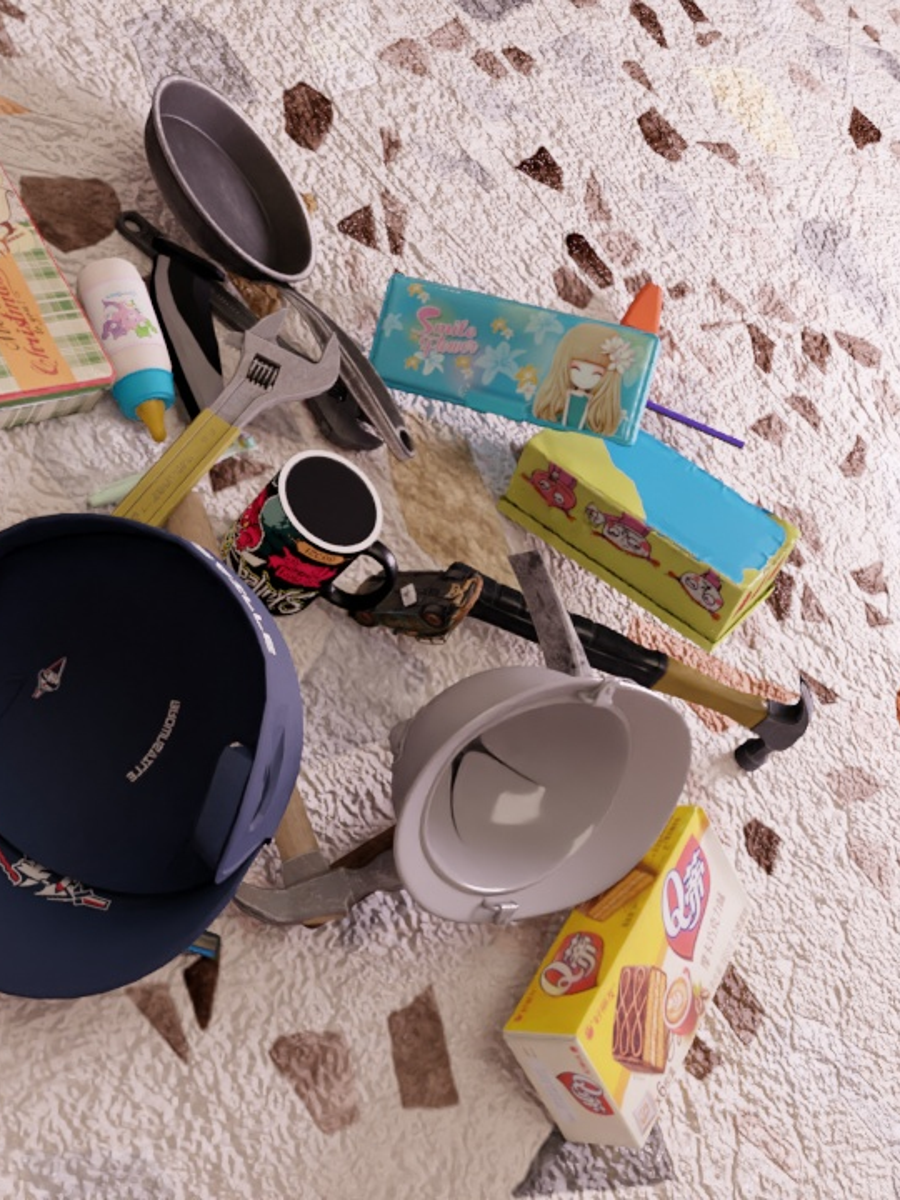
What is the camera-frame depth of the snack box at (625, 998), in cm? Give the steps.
Edge pixels: (703, 809), (555, 1126)
True span parallel to the image plane ≈ 24.5 cm
Span in the image = √((703 − 555)² + (1126 − 809)²) = 350 px
Focal length ≈ 1530 px
Distance = focal length × true span ÷ span in the image = 1530 × 24.5 ÷ 350 = 107.1 cm
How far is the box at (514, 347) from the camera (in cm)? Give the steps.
Edge pixels: (375, 329), (648, 390)
True span parallel to the image plane ≈ 23.3 cm
Span in the image = √((648 − 375)² + (390 − 329)²) = 280 px
Distance = focal length × true span ÷ span in the image = 1530 × 23.3 ÷ 280 = 127.3 cm
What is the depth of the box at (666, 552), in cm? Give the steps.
Edge pixels: (526, 441), (767, 596)
True span parallel to the image plane ≈ 23.6 cm
Span in the image = √((767 − 526)² + (596 − 441)²) = 287 px
Distance = focal length × true span ÷ span in the image = 1530 × 23.6 ÷ 287 = 125.8 cm
